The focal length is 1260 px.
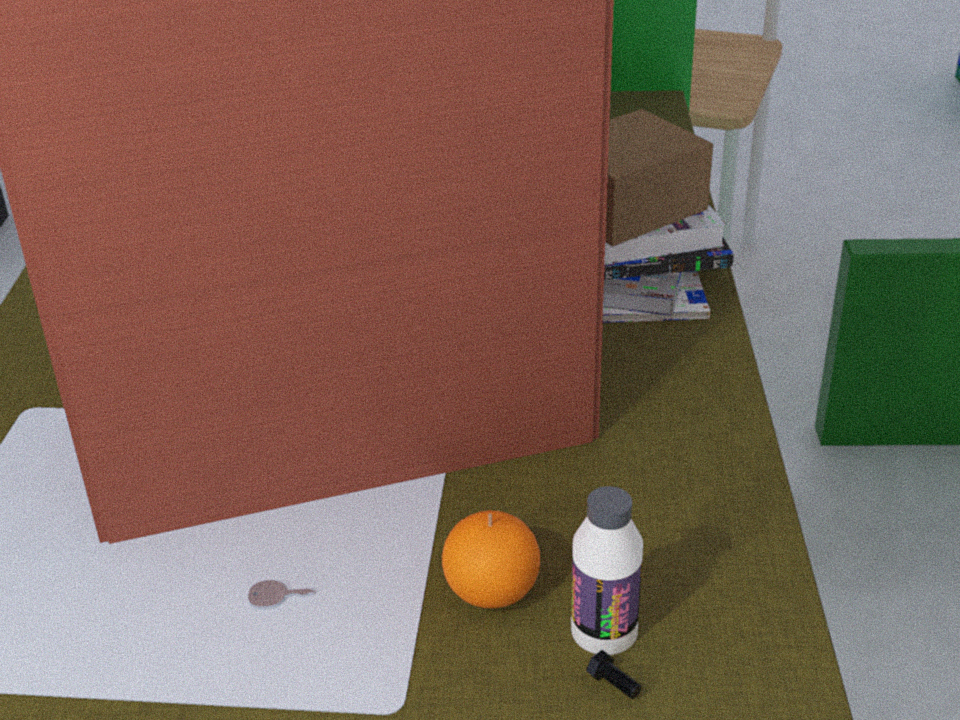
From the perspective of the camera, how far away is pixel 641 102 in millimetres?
1712

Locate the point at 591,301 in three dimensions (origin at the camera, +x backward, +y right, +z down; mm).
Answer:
(-1020, 90, -47)

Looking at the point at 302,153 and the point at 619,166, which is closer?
the point at 302,153

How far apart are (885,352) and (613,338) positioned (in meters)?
0.986

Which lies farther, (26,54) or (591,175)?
(591,175)

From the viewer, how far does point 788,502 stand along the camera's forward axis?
1033 mm

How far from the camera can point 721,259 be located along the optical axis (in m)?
1.282

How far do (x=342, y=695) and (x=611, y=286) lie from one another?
543 millimetres

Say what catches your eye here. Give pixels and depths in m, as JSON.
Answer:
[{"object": "bolt", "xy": [612, 674], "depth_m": 0.871}, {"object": "key", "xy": [272, 594], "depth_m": 0.955}]

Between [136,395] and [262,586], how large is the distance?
6.81 inches

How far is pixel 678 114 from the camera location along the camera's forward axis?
1.677m

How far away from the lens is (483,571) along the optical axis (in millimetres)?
904

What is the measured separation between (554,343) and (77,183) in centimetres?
39.4

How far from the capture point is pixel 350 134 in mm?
881

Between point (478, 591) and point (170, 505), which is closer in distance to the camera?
point (478, 591)

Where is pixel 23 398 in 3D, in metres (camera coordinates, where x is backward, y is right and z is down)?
(-1.182, -0.427, 0.036)

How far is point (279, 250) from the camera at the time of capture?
2.997ft

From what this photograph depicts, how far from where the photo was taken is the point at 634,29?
1696 mm
